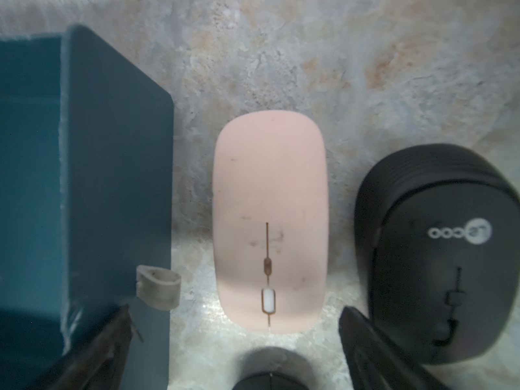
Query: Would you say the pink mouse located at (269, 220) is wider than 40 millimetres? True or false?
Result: true
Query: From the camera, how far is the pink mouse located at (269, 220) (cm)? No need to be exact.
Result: I'd estimate 10 centimetres.
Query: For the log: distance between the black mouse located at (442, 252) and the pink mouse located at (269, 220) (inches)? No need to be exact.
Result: Close to 3 inches.
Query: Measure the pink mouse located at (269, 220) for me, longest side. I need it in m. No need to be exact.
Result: It's 0.11 metres long.
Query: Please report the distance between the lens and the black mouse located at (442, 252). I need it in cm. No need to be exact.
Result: Maybe 9 centimetres.
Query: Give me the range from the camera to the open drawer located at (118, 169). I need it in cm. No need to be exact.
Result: Depth: 9 centimetres.
